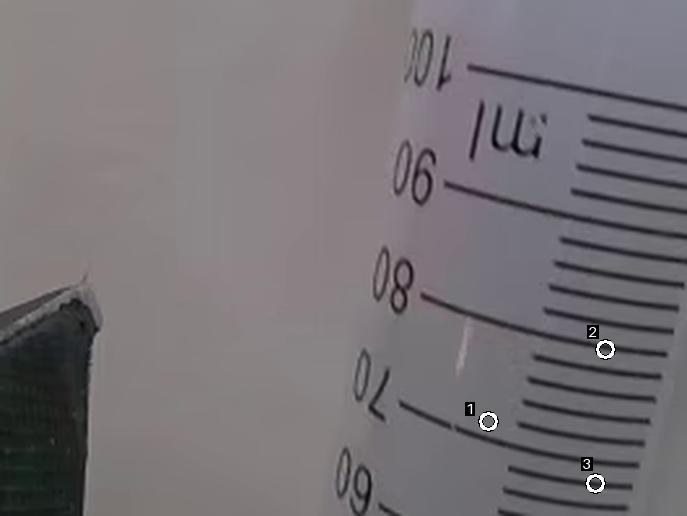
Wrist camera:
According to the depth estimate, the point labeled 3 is 87 millimetres from the camera.
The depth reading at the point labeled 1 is 87 millimetres.
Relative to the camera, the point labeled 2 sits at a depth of 85 millimetres.
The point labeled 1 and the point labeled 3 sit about 10 millimetres from each other.
